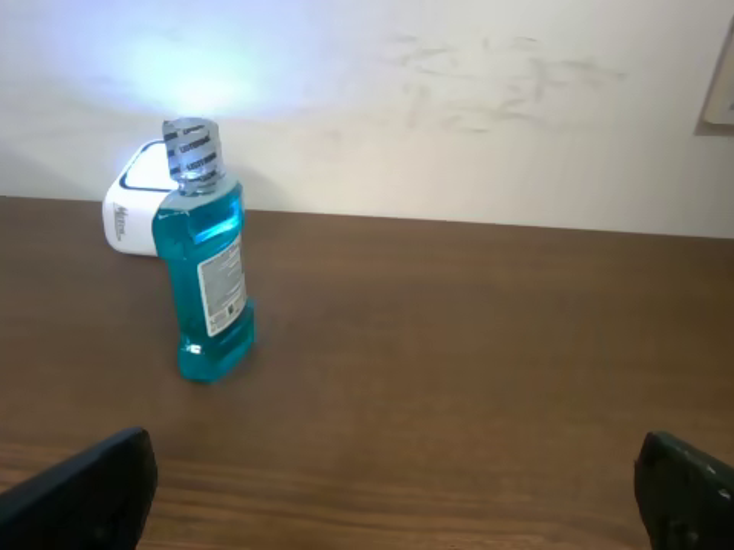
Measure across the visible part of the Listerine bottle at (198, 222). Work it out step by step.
True size ≈ 17.8 cm
Endpoints: (189, 117), (213, 381)
Size in pixels = √((213 − 189)² + (381 − 117)²) = 265 px
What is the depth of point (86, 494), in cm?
7.4
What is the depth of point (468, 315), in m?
0.450
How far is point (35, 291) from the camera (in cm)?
44.6
